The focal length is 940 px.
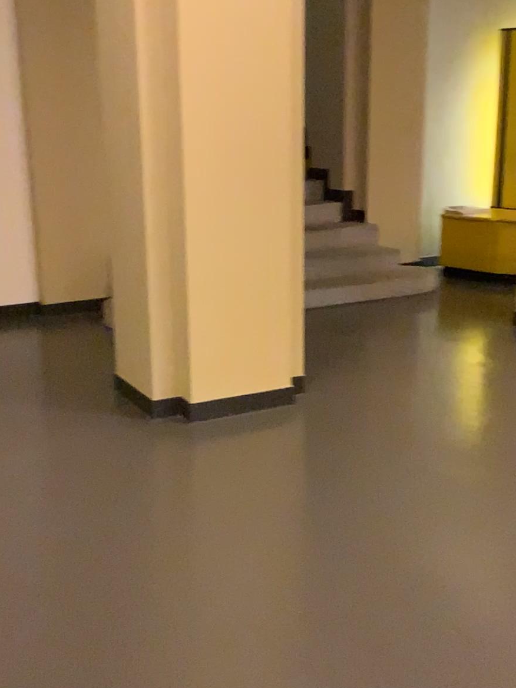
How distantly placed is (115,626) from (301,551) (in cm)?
71

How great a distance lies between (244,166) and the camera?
4137mm

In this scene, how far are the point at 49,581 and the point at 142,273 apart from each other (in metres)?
1.82

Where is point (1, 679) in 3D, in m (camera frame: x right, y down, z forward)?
(-0.65, 0.85, 2.38)

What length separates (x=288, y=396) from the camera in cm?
459

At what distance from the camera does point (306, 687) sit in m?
2.36

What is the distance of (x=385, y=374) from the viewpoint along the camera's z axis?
499cm

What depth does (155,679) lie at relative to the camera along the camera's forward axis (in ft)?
7.83

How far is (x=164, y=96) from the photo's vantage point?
399 centimetres

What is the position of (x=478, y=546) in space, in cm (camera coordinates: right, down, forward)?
(72, 66, 309)

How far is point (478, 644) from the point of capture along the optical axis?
8.36 feet

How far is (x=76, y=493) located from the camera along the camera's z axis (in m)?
3.52

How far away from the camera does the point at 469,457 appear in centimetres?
384

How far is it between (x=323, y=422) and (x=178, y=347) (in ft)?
2.44

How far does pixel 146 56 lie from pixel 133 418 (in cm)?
161

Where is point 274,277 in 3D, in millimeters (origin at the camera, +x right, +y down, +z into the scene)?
(79, -309, 4357)
